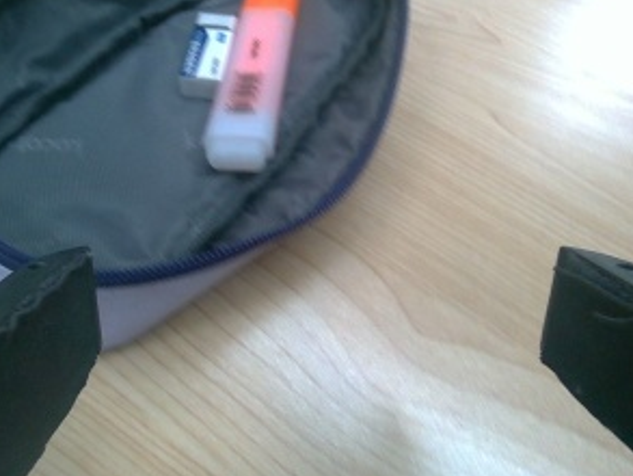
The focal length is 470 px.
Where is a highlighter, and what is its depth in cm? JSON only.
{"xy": [238, 139], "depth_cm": 16.2}
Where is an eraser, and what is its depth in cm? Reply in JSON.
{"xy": [212, 31], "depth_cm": 20.2}
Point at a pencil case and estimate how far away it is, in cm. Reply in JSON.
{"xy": [1, 76], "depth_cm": 18.7}
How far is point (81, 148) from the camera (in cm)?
18.1
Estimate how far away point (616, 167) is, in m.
0.195
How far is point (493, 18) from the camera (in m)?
0.243
